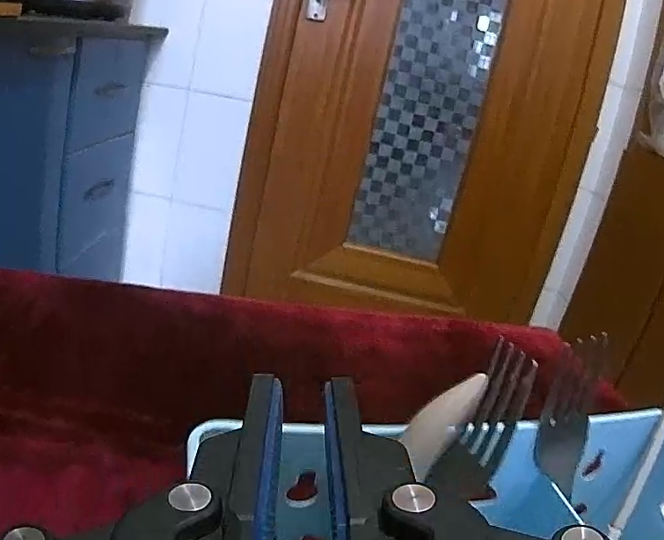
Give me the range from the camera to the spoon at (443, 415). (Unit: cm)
Somewhere near 14.1 cm.
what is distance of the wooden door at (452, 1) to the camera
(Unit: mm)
Roughly 1187 mm from the viewpoint.
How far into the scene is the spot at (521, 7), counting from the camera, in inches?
It's 46.1 in away.
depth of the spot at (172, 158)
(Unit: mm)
1352 mm.
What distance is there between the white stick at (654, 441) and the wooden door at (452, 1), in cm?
It comes to 124.4 cm.
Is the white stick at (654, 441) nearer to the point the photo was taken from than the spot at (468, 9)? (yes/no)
Yes
